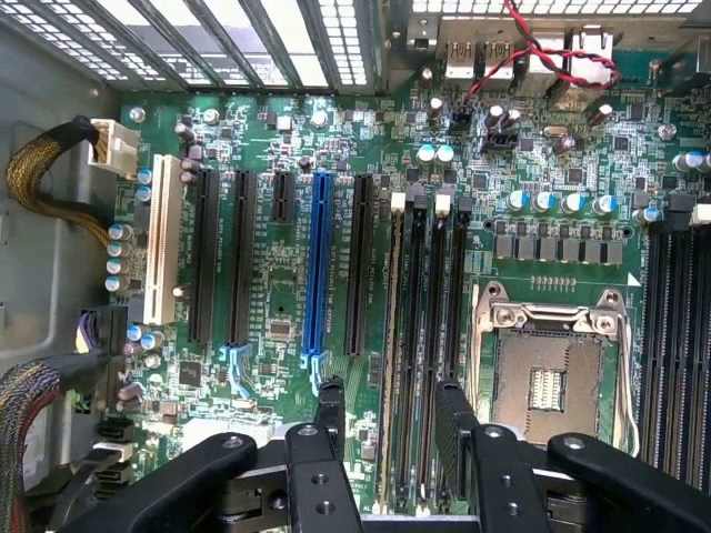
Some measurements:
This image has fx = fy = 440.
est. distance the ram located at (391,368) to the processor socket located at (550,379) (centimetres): 7.7
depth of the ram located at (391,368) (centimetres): 21.9
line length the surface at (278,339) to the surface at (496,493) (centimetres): 16.2
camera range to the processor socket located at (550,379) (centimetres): 21.2
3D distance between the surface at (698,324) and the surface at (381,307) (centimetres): 15.0
